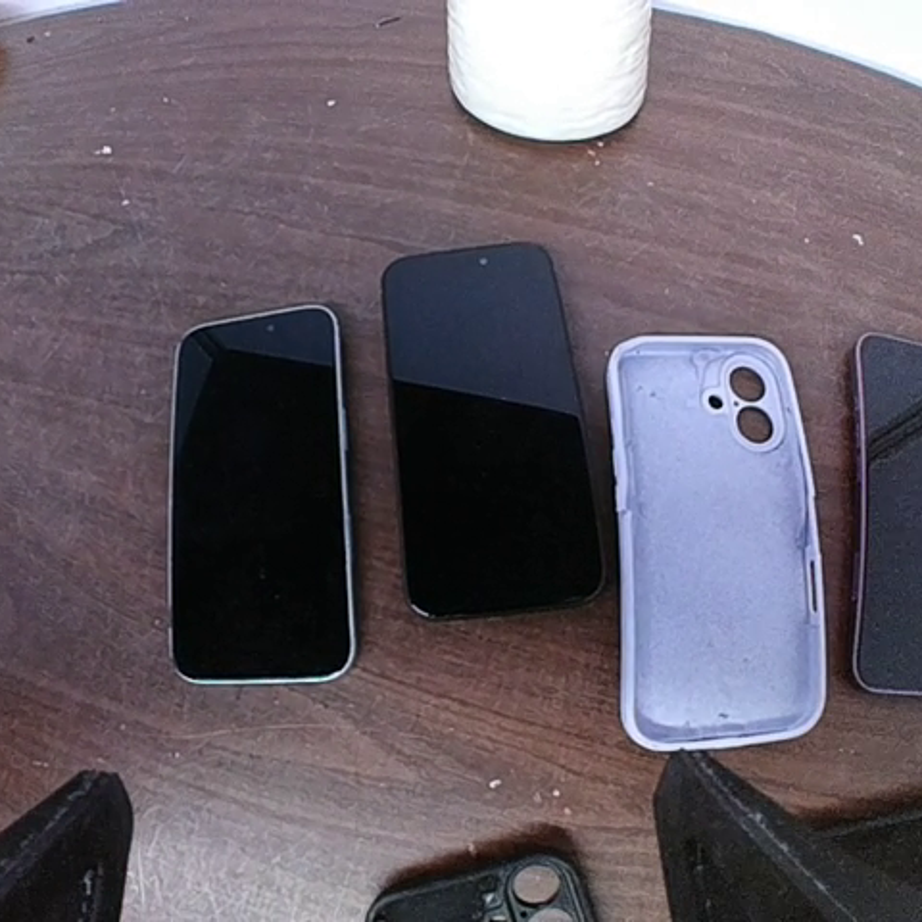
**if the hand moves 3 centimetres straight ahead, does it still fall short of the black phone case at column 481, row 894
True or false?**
true

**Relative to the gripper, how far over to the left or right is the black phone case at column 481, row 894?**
right: 3.2 centimetres

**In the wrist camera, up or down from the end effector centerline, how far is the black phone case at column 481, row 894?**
down: 12.4 centimetres

